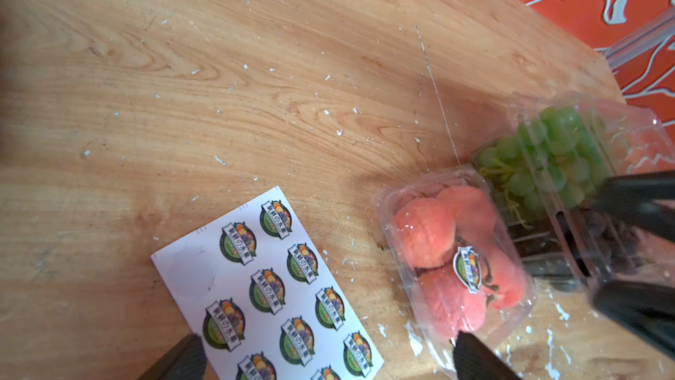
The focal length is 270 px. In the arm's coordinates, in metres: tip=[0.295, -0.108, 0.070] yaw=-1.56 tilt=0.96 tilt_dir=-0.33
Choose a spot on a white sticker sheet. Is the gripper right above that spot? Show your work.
White sticker sheet: at (269, 308)
Where the gripper would land: (281, 338)
Gap right in the picture: about -0.008 m
Gap up in the picture: about 0.014 m
Picture right, in the arm's axes = (cos(yaw), sin(yaw)) = (cos(-1.56), sin(-1.56)) = (0.011, -1.000)
Picture up, in the arm's axes = (-sin(yaw), cos(yaw)) = (1.000, 0.011)
Move = gap right * picture right + gap up * picture up = -0.008 * (0.011, -1.000) + 0.014 * (1.000, 0.011) = (0.014, 0.008) m
Goal = tip + move = (0.295, -0.108) + (0.014, 0.008) = (0.309, -0.100) m
Length of the move = sqrt(0.014^2 + 0.008^2) = 0.016 m
Lined up (within 0.02 m)? 0.016 < 0.02, so yes
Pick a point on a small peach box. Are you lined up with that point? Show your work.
Small peach box: at (436, 228)
Where the gripper would land: (281, 338)
Gap right in the picture: about 0.090 m
Gap up in the picture: about 0.058 m
Picture right, in the arm's axes = (cos(yaw), sin(yaw)) = (cos(-1.56), sin(-1.56)) = (0.011, -1.000)
Picture up, in the arm's axes = (-sin(yaw), cos(yaw)) = (1.000, 0.011)
Move = gap right * picture right + gap up * picture up = 0.090 * (0.011, -1.000) + 0.058 * (1.000, 0.011) = (0.059, -0.089) m
Goal = tip + move = (0.295, -0.108) + (0.059, -0.089) = (0.354, -0.197) m
Length of the move = sqrt(0.059^2 + (-0.089)^2) = 0.107 m
Lined up (within 0.02 m)? 0.107 >= 0.02, so no
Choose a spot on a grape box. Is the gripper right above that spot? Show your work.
Grape box: at (554, 165)
Where the gripper would land: (281, 338)
Gap right in the picture: about 0.186 m
Gap up in the picture: about 0.107 m
Picture right, in the arm's axes = (cos(yaw), sin(yaw)) = (cos(-1.56), sin(-1.56)) = (0.011, -1.000)
Picture up, in the arm's axes = (-sin(yaw), cos(yaw)) = (1.000, 0.011)
Move = gap right * picture right + gap up * picture up = 0.186 * (0.011, -1.000) + 0.107 * (1.000, 0.011) = (0.109, -0.185) m
Goal = tip + move = (0.295, -0.108) + (0.109, -0.185) = (0.404, -0.293) m
Length of the move = sqrt(0.109^2 + (-0.185)^2) = 0.215 m
Lined up (within 0.02 m)? 0.215 >= 0.02, so no
